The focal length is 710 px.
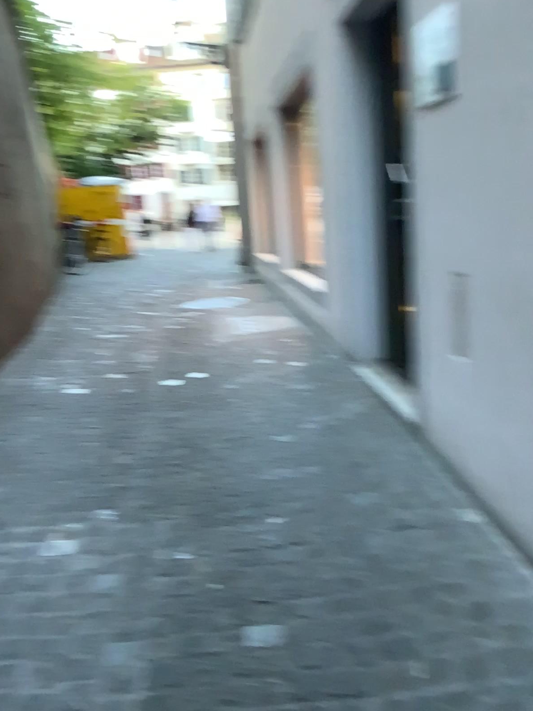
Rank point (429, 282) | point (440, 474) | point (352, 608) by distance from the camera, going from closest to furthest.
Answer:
point (352, 608), point (429, 282), point (440, 474)

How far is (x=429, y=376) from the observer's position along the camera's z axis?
249cm

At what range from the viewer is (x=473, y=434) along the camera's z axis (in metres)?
2.21

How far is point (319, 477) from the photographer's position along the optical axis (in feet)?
9.85

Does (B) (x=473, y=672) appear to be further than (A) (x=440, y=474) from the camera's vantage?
No

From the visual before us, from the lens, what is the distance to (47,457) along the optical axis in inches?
136

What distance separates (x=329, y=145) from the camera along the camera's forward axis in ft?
14.4

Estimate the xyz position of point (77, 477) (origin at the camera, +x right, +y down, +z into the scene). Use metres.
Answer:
(-0.85, 0.55, 3.20)

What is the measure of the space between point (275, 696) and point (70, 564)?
39.2 inches

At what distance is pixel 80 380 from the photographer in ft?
15.7

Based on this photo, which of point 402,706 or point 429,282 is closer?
point 402,706

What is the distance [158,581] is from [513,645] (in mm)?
1101

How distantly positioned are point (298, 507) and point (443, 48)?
66.2 inches

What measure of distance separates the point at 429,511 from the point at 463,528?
0.54 ft

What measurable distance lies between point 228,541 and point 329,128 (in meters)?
2.78

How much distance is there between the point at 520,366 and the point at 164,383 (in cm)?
306

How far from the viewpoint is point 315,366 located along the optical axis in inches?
189

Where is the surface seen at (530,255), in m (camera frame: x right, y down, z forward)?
(0.67, -0.25, 1.81)

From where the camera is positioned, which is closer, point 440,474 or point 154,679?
point 154,679

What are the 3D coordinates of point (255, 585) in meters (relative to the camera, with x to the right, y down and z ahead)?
(-0.04, 0.72, 2.25)

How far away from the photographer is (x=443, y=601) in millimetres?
2075

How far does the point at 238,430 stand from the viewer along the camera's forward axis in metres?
3.68

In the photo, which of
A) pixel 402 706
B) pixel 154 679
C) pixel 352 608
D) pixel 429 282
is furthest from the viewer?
pixel 429 282
